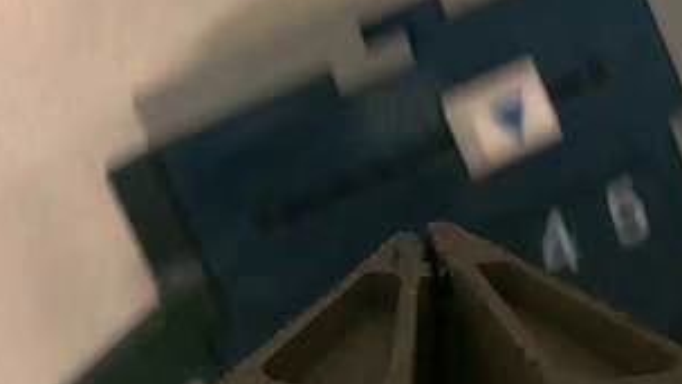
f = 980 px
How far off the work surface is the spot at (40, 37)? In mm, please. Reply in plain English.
It's 0 mm up.
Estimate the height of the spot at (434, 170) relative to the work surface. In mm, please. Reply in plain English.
Its height is 87 mm.
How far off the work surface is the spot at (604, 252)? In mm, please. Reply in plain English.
Its height is 87 mm.
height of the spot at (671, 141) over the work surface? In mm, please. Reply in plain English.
Its height is 86 mm.
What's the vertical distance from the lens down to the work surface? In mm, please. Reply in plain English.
The camera is at 274 mm.
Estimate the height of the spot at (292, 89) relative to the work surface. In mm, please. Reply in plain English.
Its height is 87 mm.
